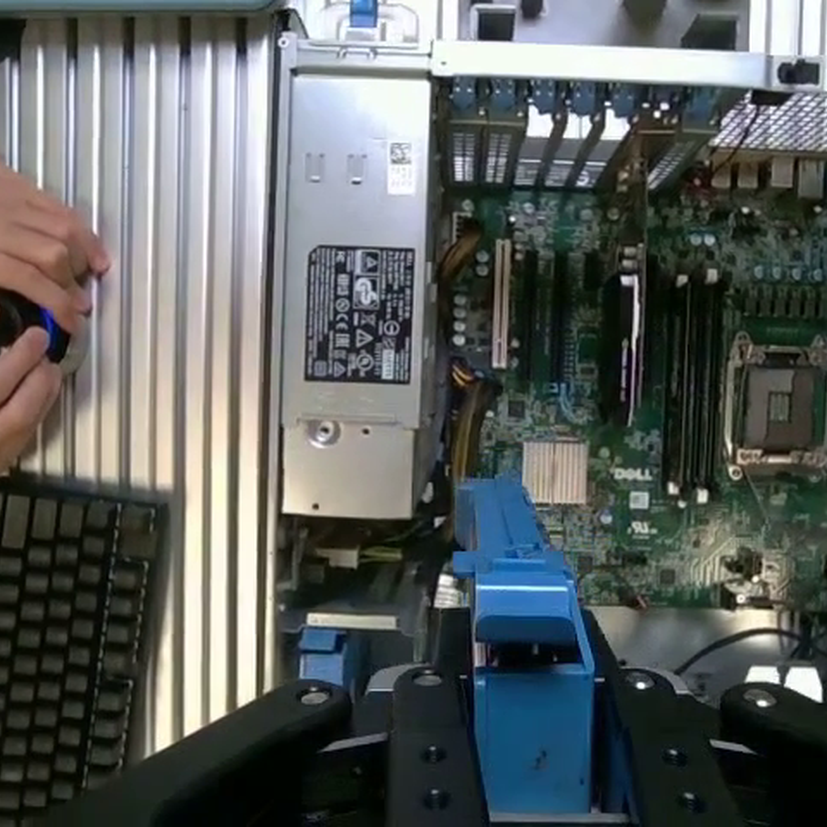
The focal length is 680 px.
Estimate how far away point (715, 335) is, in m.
0.466
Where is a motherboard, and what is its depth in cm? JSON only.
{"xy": [698, 414], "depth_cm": 46.5}
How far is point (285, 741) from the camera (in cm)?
9.0
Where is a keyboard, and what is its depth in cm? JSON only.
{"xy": [50, 659], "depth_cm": 46.1}
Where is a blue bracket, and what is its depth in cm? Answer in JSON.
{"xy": [533, 655], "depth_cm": 11.6}
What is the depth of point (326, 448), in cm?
32.7
